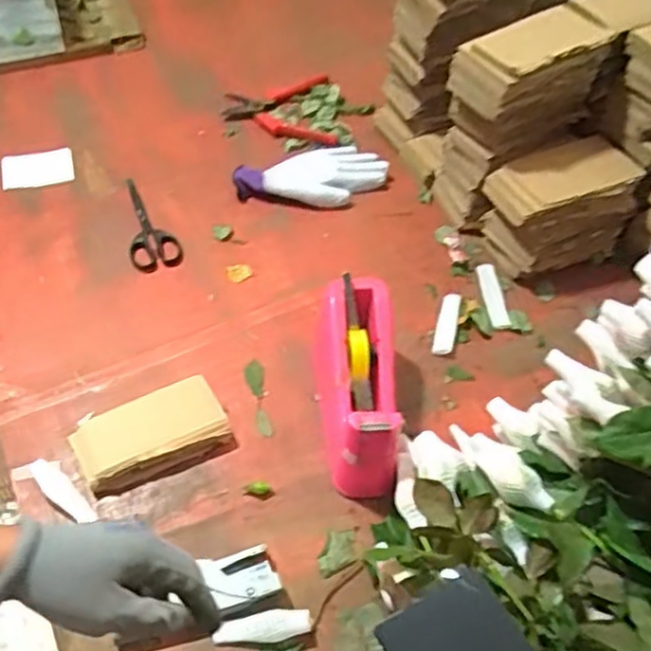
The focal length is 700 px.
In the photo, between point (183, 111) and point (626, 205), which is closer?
point (626, 205)

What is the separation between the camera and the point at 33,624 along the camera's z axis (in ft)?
3.804

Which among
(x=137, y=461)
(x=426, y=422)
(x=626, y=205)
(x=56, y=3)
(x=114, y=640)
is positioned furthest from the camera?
(x=56, y=3)

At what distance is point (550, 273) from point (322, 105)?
0.421 m

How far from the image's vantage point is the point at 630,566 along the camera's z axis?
0.549 m

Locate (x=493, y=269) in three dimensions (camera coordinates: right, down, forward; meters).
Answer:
(0.204, -0.066, 0.898)

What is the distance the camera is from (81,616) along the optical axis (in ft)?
1.332

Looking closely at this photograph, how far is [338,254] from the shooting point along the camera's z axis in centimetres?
90.8

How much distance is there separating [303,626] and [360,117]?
2.462 ft

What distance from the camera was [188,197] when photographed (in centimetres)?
94.6

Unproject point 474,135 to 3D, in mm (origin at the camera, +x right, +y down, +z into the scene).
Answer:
(171, -219, 871)

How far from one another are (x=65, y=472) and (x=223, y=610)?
0.750ft

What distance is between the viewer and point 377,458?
662 millimetres

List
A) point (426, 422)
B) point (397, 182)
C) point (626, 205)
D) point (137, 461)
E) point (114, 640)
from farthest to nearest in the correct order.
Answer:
point (397, 182)
point (626, 205)
point (426, 422)
point (137, 461)
point (114, 640)

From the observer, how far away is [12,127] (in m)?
1.063

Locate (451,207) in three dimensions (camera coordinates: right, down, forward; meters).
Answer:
(0.162, -0.150, 0.958)

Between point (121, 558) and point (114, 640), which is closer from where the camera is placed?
point (121, 558)

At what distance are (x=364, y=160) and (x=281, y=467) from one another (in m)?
0.476

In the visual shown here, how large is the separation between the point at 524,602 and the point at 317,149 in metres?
0.663

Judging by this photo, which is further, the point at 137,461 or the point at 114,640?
the point at 137,461

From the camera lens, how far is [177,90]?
3.644 feet

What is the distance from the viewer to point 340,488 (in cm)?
68.6

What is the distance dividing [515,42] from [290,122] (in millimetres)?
356
